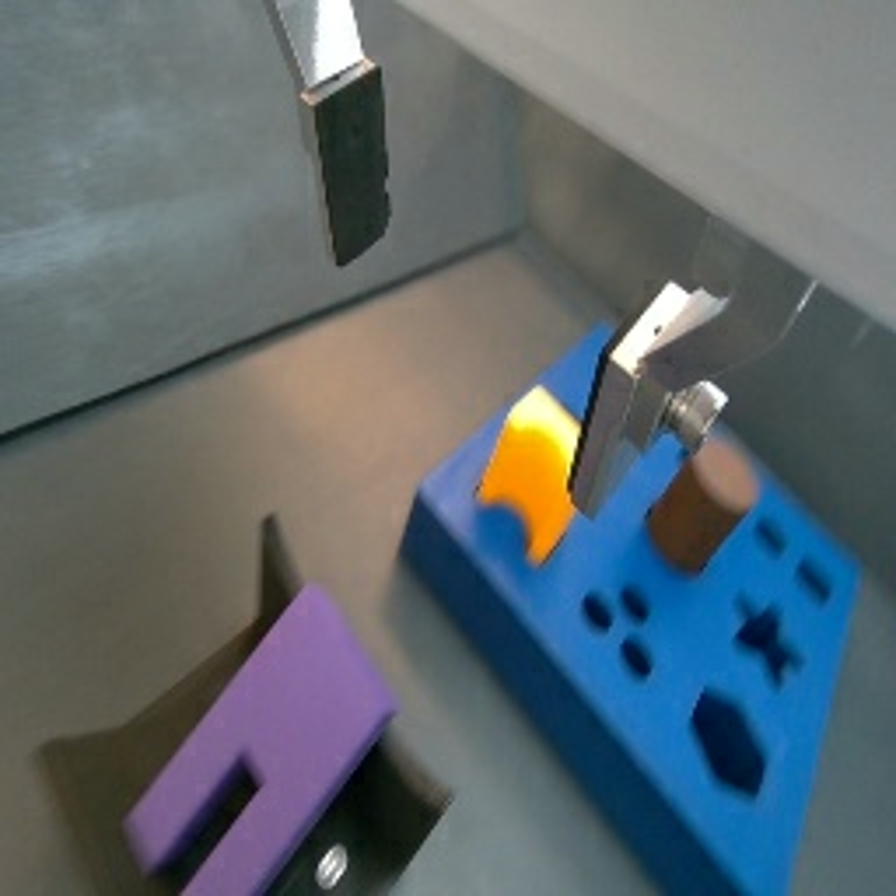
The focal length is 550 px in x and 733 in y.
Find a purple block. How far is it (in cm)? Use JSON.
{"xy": [309, 705], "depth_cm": 21.2}
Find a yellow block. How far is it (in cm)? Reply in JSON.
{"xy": [526, 470], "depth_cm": 30.7}
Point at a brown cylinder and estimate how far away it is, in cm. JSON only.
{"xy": [715, 488], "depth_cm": 30.2}
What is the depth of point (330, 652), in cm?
21.6
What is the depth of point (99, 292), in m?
0.334
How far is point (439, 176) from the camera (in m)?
0.517
